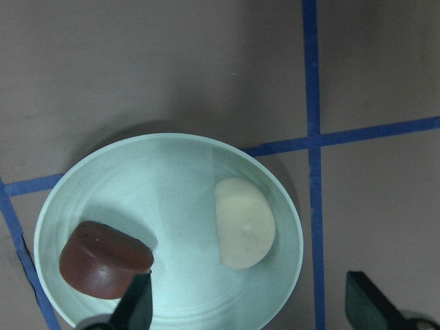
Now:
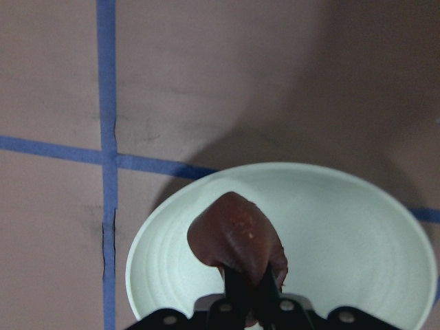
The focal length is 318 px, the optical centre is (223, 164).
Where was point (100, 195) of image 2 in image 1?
[4, 226]
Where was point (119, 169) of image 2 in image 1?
[10, 198]
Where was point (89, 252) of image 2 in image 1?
[17, 283]
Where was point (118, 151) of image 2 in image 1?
[4, 182]
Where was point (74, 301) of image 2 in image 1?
out of view
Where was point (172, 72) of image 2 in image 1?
[18, 104]
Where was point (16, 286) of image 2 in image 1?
out of view
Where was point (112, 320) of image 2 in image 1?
out of view
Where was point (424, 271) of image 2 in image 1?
[275, 192]
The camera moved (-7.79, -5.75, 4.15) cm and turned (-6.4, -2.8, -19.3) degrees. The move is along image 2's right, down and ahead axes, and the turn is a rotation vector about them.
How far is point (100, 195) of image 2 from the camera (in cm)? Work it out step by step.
Same point in image 1: (4, 226)
Lens distortion: small
Without the rotation = (4, 226) rotated by (6.4, 2.8, 19.3) degrees = (24, 119)
Shift in x = 24 - 100 = -76 px
Pixels from centre = 24 - 223 = -199 px
Depth = (focal length × move right - pixels from centre × move ahead) / shift = (318 × (-7.79) - (-199) × 4.15) / (-76) = (-2477.22 - (-825.85)) / (-76) = -1651.37 / (-76) = 21.7 cm
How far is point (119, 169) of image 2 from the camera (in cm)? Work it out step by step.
Same point in image 1: (10, 198)
Lens distortion: small
Without the rotation = (10, 198) rotated by (6.4, 2.8, 19.3) degrees = (37, 95)
Shift in x = 37 - 119 = -82 px
Pixels from centre = 37 - 223 = -186 px
Depth = (focal length × move right - pixels from centre × move ahead) / shift = (318 × (-7.79) - (-186) × 4.15) / (-82) = (-2477.22 - (-771.9)) / (-82) = -1705.32 / (-82) = 20.8 cm
